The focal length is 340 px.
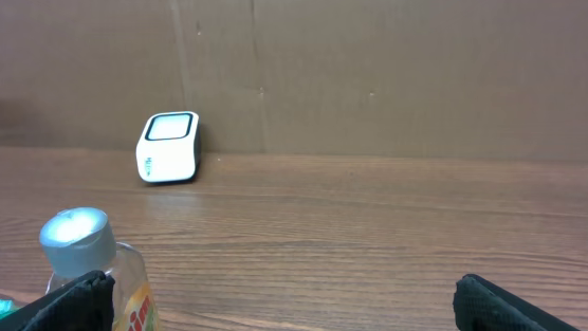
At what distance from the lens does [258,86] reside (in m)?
0.607

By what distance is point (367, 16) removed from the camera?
0.533 metres

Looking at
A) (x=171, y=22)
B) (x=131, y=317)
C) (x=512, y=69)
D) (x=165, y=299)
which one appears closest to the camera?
(x=131, y=317)

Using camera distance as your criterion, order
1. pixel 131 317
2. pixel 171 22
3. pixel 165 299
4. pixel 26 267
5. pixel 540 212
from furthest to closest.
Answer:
pixel 171 22 → pixel 540 212 → pixel 26 267 → pixel 165 299 → pixel 131 317

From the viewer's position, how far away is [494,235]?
40.5 cm

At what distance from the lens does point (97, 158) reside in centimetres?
67.0

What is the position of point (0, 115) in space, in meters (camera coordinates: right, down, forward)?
(-0.636, -0.108, 0.730)

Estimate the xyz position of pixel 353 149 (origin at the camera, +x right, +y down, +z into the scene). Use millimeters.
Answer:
(108, -29, 625)

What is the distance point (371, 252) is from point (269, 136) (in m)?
0.326

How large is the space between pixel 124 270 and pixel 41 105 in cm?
69.2

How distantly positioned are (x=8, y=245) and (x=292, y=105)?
17.79 inches

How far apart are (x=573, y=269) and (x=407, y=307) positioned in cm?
18.7

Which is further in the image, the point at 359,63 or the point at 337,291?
the point at 359,63

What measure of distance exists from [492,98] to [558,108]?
0.332 feet

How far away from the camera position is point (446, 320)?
30.1 centimetres

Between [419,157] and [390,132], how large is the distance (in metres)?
0.069

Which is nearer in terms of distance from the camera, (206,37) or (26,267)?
(26,267)

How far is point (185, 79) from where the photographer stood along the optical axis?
2.049 feet

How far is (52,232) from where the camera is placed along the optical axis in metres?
0.166

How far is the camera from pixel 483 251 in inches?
14.98

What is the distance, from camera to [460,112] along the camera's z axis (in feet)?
1.863

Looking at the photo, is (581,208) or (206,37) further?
(206,37)

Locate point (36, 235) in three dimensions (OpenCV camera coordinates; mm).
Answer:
(-335, 91, 440)
